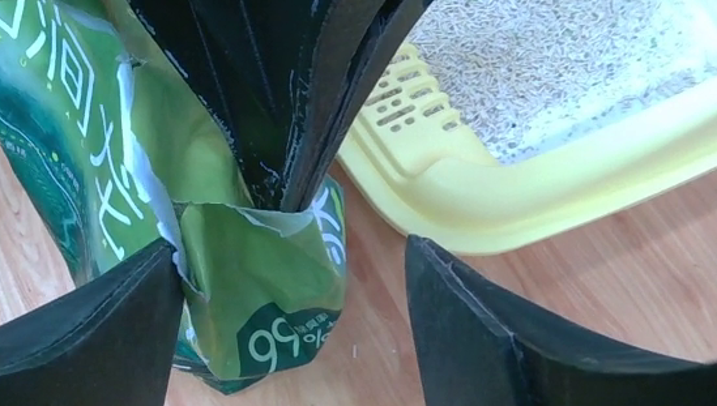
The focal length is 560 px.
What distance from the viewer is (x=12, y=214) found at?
339 mm

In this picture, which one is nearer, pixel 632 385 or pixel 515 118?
pixel 632 385

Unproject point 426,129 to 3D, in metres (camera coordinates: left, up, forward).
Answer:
(-0.035, 0.039, 0.302)

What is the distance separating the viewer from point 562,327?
92 millimetres

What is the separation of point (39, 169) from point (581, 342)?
0.775 ft

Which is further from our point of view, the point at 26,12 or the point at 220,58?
the point at 26,12

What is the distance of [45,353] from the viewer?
0.07 metres

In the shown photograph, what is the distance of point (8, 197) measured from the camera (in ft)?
1.12

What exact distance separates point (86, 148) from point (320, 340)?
0.358 feet

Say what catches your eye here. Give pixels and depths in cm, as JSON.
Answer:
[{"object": "box", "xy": [584, 175], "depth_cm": 29.1}]

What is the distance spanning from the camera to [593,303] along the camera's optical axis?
384mm

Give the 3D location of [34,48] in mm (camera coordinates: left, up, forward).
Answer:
(120, 57, 194)

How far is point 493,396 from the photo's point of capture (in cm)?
8.8

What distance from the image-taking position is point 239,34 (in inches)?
4.92

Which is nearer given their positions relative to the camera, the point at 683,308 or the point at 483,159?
the point at 483,159

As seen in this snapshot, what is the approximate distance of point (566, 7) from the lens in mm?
444

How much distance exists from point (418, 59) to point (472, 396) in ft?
0.84

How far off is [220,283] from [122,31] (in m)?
0.07
